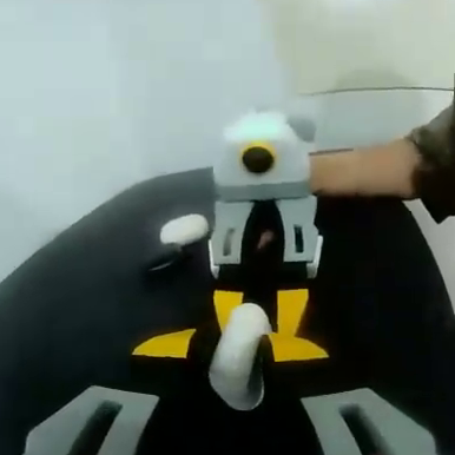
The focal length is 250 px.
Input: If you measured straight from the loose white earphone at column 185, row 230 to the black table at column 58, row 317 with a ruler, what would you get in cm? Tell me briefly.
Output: About 19.5 centimeters.
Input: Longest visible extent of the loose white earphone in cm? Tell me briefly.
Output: That's around 6.3 centimeters.
